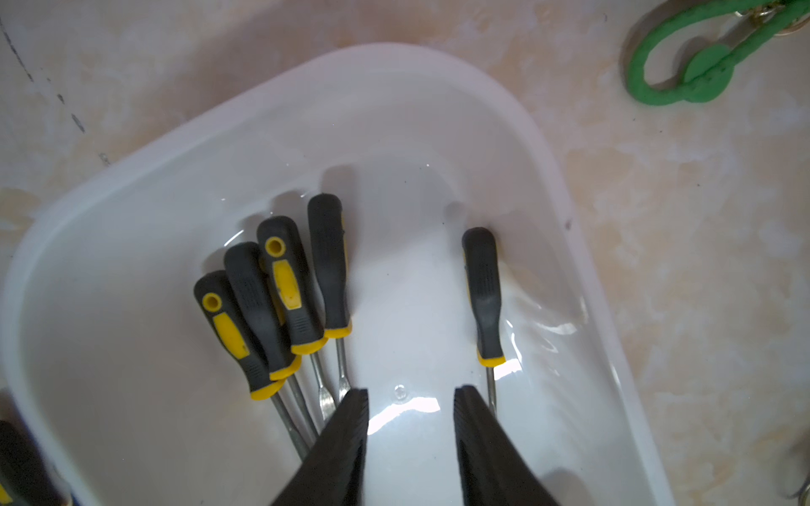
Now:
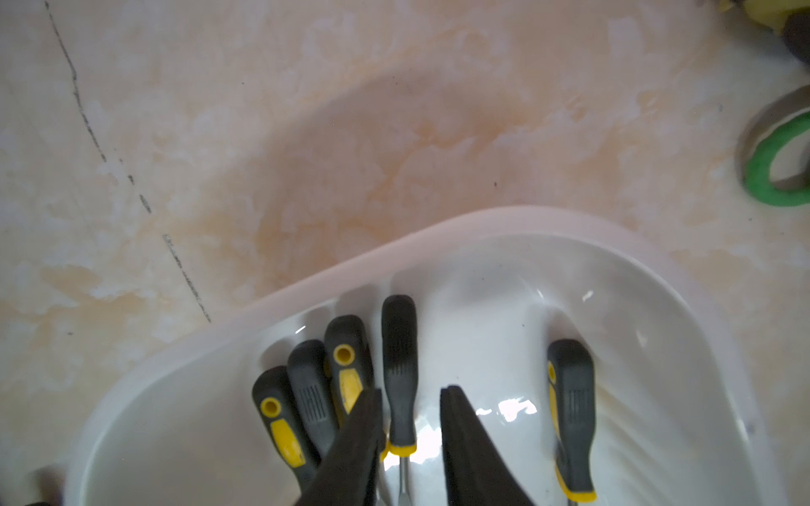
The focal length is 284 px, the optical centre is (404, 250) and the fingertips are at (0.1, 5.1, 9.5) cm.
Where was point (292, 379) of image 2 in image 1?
[229, 273]
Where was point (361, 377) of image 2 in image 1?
[294, 270]
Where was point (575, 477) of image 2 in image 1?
[487, 346]
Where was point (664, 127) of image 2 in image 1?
[558, 36]
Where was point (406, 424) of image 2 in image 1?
[338, 306]
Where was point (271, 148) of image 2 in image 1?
[199, 63]
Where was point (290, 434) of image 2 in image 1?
[232, 327]
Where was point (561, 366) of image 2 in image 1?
[469, 247]
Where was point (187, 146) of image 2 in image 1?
[115, 63]
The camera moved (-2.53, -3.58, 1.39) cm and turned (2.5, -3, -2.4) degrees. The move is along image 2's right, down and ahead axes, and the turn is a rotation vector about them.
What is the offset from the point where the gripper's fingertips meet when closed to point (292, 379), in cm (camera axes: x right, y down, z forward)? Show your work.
Same point in image 1: (229, 273)
Lens distortion: small
With the camera's turn undone = (229, 273) rotated by (-2.5, 3, 2.4) degrees = (247, 278)
Disparity in y = 278 - 379 = -101 px
Pixels from centre = 278 - 250 = 28 px
Depth = (focal length * move down - pixels from centre * move ahead) / disparity = (284 * (-3.58) - 28 * 1.39) / (-101) = (-1016.72 - 38.92) / (-101) = -1055.64 / (-101) = 10.5 cm
Right of the camera: about -4.1 cm
Down from the camera: about 4.4 cm
Offset = (right, down, depth) - fingertips = (-4.1, 4.4, 10.5) - (0.1, 5.1, 9.5) = (-4.2, -0.7, 1.0) cm
Between the fingers? maybe
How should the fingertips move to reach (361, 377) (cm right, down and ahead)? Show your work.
Same point in image 1: (294, 270)
Lens distortion: small
With the camera's turn undone = (294, 270) rotated by (-2.5, 3, 2.4) degrees = (309, 278)
Disparity in y = 278 - 377 = -99 px
Pixels from centre = 278 - 250 = 28 px
Depth = (focal length * move down - pixels from centre * move ahead) / disparity = (284 * (-3.58) - 28 * 1.39) / (-99) = (-1016.72 - 38.92) / (-99) = -1055.64 / (-99) = 10.7 cm
Right of the camera: about -1.6 cm
Down from the camera: about 4.5 cm
Offset = (right, down, depth) - fingertips = (-1.6, 4.5, 10.7) - (0.1, 5.1, 9.5) = (-1.7, -0.6, 1.2) cm
Between the fingers? maybe
